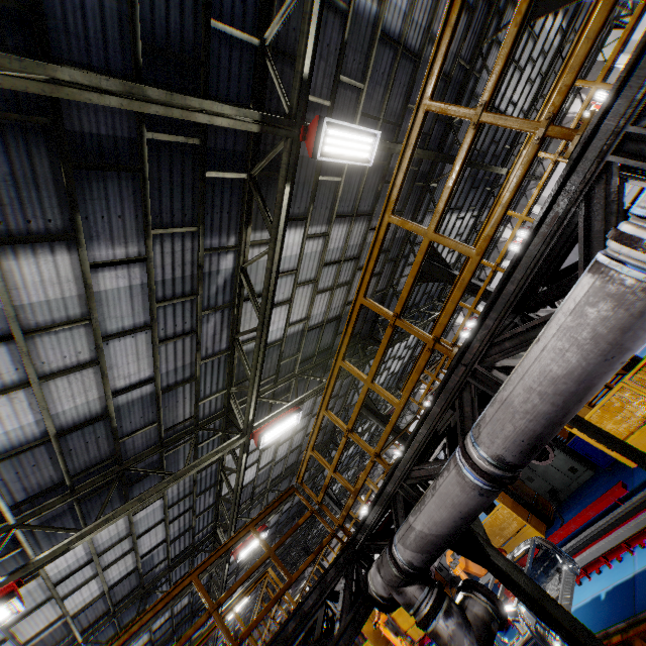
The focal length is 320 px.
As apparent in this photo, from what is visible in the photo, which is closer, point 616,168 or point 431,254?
point 616,168

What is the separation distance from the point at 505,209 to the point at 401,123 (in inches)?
292

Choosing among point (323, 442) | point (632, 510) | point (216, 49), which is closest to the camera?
point (216, 49)

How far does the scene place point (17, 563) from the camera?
6.96 metres

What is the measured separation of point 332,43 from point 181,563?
1698 cm

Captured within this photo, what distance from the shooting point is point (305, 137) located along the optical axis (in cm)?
515

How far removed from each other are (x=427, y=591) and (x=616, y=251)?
166 inches

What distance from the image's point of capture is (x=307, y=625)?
586cm

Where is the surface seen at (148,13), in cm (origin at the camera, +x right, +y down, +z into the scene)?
(-216, -384, 401)

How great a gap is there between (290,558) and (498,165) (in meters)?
31.5

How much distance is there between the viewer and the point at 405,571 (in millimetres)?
3785

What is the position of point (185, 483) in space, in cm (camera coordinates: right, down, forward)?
(-434, 507, 1016)

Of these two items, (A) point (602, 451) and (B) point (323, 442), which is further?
(B) point (323, 442)

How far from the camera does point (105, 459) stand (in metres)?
7.23

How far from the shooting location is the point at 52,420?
5.86 m

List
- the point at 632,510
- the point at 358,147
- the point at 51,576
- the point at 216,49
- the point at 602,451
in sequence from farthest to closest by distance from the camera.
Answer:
the point at 602,451 > the point at 51,576 > the point at 632,510 > the point at 358,147 > the point at 216,49

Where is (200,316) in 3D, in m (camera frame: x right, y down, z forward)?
(-2.66, -0.14, 7.01)

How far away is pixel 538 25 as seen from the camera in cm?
1154

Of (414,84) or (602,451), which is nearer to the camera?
(414,84)

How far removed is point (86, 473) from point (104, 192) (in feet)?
19.6

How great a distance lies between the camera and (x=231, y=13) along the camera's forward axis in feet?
15.2

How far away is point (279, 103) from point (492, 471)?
651 cm

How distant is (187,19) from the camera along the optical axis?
431 centimetres
